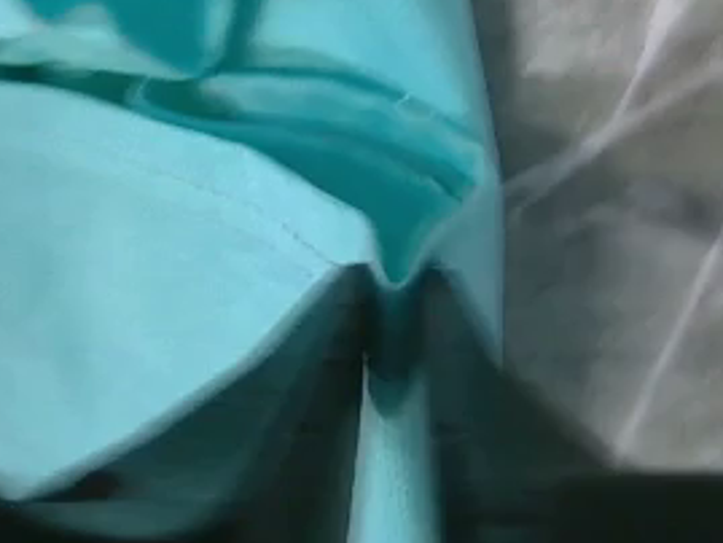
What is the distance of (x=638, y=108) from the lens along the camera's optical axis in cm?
15.4

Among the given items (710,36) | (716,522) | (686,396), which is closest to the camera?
(716,522)

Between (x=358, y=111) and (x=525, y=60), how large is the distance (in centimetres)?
2.9

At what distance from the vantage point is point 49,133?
0.20m

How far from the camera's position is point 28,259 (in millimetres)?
224

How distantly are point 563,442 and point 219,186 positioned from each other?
0.361 ft

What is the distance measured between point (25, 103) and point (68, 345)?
56 millimetres

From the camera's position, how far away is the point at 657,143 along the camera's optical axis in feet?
0.51

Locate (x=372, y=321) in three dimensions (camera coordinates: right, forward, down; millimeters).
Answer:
(1, 123, 5)

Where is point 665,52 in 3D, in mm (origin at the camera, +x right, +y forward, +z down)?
(44, 148, -32)

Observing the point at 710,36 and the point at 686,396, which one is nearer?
the point at 710,36

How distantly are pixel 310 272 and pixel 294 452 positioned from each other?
0.10m

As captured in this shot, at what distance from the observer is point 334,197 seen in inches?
6.61

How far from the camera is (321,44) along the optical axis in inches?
6.77

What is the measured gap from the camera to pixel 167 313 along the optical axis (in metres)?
0.21

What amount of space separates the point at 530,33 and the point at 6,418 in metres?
0.16

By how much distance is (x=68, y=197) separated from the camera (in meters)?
0.21

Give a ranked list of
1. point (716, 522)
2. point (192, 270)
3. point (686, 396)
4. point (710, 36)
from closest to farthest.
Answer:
point (716, 522) → point (710, 36) → point (686, 396) → point (192, 270)

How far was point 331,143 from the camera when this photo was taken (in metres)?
0.17

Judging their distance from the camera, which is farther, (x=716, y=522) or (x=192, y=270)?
(x=192, y=270)

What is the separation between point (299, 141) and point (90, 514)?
0.464ft

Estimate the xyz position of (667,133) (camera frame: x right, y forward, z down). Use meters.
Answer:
(0.046, 0.154, -0.021)
